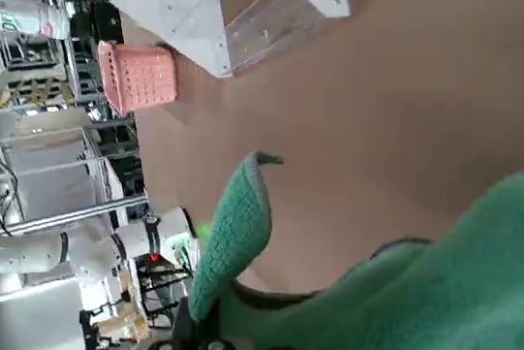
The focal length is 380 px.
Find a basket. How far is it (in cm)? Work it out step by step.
Pixel: (138, 73)
Opposite edges: (133, 46), (144, 108)
Size in pixels = √((144 - 133)² + (108 - 46)²) = 63 px
True size ≈ 16.8 cm
Distance = focal length · true size / size in pixels = 380 · 16.8 / 63 = 101.3 cm
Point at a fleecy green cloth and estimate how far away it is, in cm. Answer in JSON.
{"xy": [428, 324], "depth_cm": 14.8}
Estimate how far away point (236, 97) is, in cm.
77.9
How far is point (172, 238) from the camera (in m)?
1.23
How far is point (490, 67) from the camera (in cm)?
32.6
